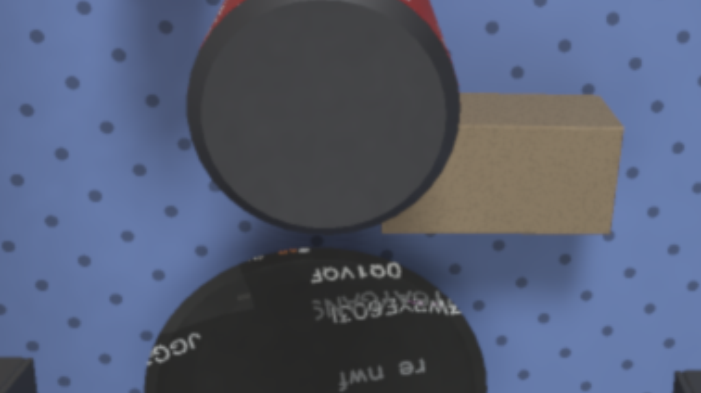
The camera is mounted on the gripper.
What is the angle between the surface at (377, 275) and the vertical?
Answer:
62°
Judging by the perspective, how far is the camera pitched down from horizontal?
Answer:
65°
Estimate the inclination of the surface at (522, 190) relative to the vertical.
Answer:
90°
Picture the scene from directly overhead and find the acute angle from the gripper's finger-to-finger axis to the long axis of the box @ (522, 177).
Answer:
2°
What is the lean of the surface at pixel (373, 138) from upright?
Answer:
90°
